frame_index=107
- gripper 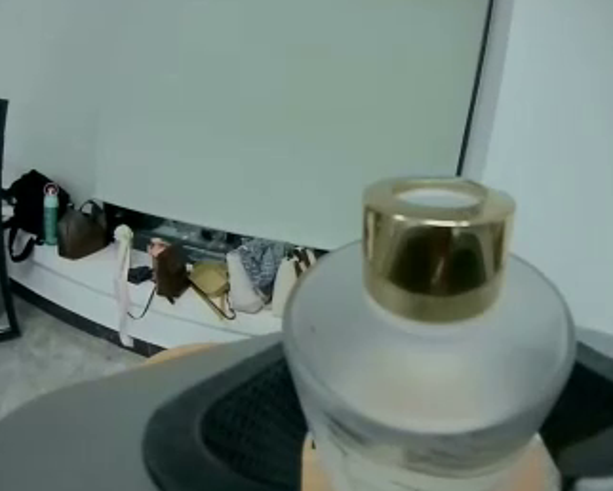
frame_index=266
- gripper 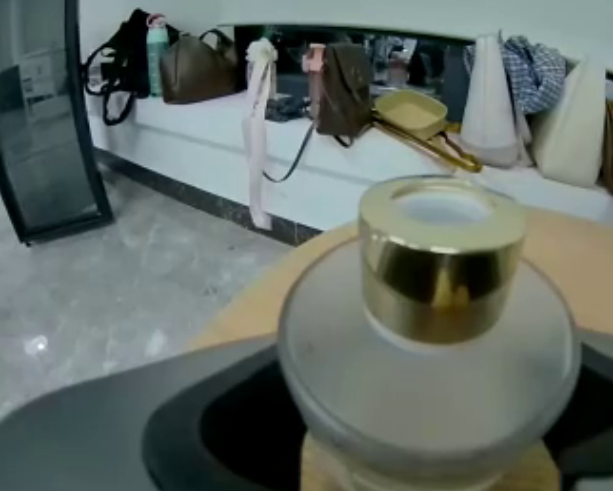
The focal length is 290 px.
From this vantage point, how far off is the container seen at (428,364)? I'd say 7.2 cm.
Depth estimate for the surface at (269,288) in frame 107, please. About 121.5 cm.
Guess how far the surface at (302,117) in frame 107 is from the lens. 115.5 cm from the camera.
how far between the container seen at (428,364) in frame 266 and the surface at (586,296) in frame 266 About 16.1 cm apart.
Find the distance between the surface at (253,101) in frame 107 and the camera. It's about 117.4 cm away.
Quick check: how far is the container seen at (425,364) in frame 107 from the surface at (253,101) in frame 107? roughly 129.5 cm
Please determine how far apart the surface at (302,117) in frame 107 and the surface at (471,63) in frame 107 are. About 79.3 cm apart.
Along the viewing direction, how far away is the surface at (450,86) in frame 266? Estimated at 57.6 cm.
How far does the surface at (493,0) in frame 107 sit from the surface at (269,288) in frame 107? Somewhere around 164.4 cm.
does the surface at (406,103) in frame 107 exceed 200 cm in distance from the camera no
